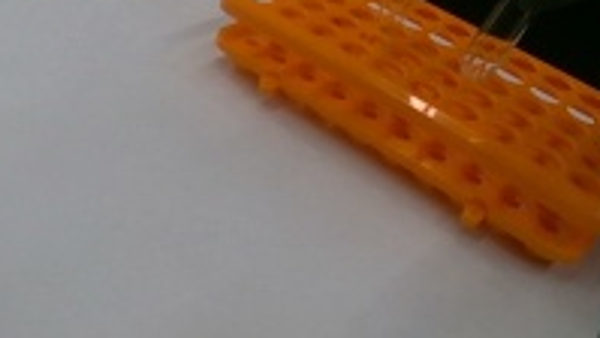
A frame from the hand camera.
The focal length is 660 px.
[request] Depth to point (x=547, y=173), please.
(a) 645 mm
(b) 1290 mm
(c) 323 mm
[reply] c
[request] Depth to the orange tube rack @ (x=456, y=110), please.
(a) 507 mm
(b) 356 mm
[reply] b
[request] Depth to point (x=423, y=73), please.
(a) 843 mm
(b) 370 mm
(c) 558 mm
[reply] b
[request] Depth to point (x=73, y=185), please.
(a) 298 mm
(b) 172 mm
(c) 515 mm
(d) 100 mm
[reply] a
